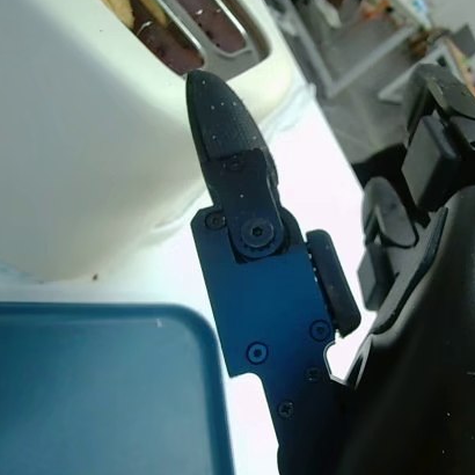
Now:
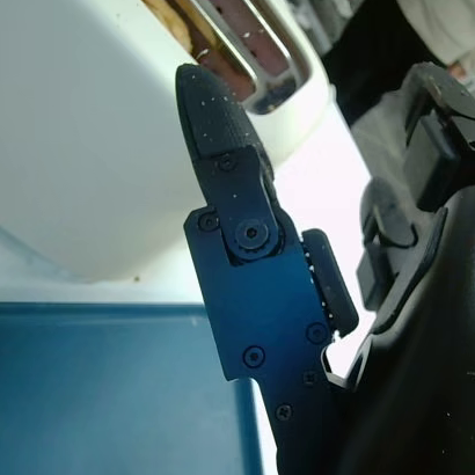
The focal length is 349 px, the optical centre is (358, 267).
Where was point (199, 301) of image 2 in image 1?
[169, 301]
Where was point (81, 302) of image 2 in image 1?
[32, 302]
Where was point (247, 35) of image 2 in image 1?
[199, 12]
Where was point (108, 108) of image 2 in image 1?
[34, 80]
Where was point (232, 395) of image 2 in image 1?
[202, 400]
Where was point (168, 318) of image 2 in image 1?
[130, 318]
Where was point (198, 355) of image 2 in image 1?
[164, 357]
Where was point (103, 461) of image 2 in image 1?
[55, 472]
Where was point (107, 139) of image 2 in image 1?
[37, 116]
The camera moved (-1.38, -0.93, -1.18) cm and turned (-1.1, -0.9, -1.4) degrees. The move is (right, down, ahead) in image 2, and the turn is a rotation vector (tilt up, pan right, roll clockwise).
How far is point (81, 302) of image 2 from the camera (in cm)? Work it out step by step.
In image 1: (32, 302)
Lens distortion: too large to triangulate
Depth by eye: about 20.3 cm
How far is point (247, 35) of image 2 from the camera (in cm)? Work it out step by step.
In image 1: (199, 12)
Lens distortion: small
Without the rotation = (199, 12) rotated by (1.1, 0.9, 1.4) degrees = (210, 0)
Shift in x = 210 - 247 = -37 px
Pixels from centre = 210 - 358 = -148 px
Depth = (focal length * move right - pixels from centre * move ahead) / shift = (349 * (-1.38) - (-148) * (-1.18)) / (-37) = (-481.62 - 174.64) / (-37) = -656.26 / (-37) = 17.7 cm
